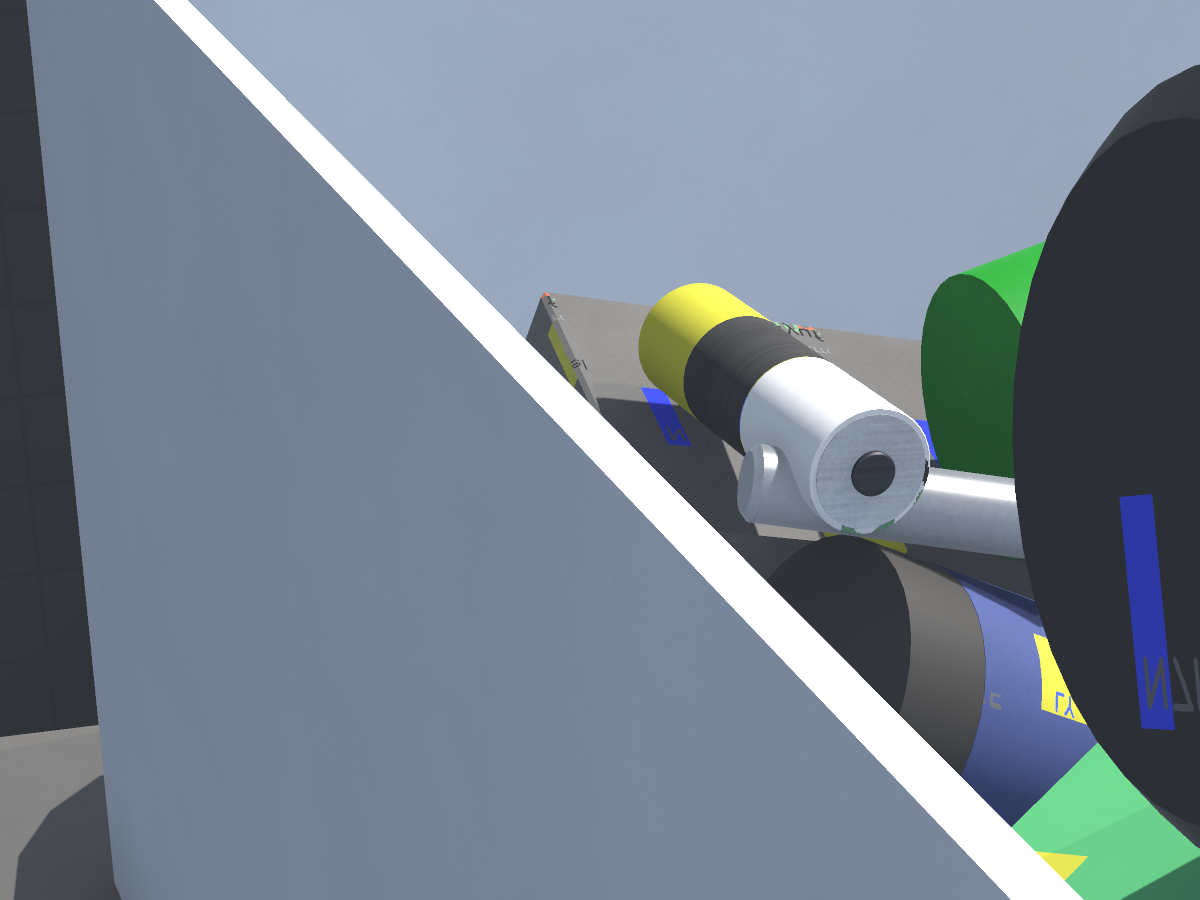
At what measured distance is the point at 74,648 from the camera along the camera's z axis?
104.2cm

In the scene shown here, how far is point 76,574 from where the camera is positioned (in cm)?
103.1

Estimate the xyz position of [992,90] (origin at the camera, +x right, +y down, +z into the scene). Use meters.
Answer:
(0.084, -0.077, 0.615)

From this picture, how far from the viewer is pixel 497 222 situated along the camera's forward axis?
1.920ft

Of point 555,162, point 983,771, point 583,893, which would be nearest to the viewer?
point 583,893

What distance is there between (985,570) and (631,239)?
0.128 meters

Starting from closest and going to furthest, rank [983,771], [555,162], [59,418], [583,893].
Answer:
[583,893] → [983,771] → [555,162] → [59,418]

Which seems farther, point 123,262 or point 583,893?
point 123,262

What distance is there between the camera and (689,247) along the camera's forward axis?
0.603m

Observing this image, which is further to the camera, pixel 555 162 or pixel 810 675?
pixel 555 162

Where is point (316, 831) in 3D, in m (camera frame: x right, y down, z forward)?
(-0.040, 0.054, 0.411)

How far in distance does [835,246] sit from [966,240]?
31mm

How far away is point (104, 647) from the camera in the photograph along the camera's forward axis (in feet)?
1.887

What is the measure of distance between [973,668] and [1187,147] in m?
0.155

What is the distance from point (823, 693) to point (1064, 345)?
0.117 meters

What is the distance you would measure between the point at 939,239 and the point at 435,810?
12.11 inches

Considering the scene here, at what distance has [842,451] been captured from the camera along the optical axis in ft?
1.464

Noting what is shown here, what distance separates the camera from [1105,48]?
2.039 feet

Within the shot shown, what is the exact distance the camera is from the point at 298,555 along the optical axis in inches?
15.50

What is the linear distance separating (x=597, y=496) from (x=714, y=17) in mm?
331

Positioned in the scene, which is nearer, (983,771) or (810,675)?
(810,675)

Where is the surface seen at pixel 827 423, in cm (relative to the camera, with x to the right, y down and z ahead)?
(3.5, -0.4, 44.6)

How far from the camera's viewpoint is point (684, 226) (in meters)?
0.601
